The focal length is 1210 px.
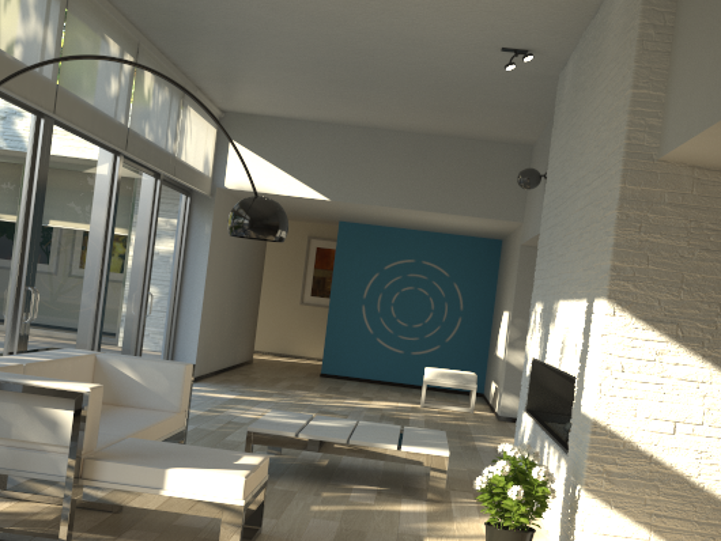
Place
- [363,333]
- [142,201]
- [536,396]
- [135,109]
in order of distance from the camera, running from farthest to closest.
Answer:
[363,333] > [142,201] > [135,109] > [536,396]

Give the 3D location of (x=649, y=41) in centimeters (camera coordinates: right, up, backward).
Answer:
(133, 106, -562)

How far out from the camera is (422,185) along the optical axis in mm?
13380

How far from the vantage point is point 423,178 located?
43.9ft

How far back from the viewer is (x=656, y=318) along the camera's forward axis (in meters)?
5.58

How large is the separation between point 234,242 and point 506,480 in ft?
32.6

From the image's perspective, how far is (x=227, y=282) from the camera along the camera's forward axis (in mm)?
15018

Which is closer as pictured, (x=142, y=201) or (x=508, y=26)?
(x=508, y=26)

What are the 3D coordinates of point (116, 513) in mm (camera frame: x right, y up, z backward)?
(-1159, -1153, -5684)

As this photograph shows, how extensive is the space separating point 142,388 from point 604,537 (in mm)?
2803

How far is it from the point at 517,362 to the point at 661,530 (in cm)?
772

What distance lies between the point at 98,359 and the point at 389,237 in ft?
33.2

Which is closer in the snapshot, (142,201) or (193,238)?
(142,201)

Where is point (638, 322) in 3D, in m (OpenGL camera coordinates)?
(1.28, -0.24, -5.58)

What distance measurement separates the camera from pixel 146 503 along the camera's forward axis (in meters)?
4.90

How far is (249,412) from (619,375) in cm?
588

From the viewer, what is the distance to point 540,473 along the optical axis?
5.49 meters

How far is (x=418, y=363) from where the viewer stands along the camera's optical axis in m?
16.7

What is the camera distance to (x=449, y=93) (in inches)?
421

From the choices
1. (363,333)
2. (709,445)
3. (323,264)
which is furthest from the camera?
(323,264)

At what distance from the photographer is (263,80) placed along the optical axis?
442 inches

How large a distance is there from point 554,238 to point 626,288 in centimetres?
261

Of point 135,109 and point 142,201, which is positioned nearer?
point 135,109
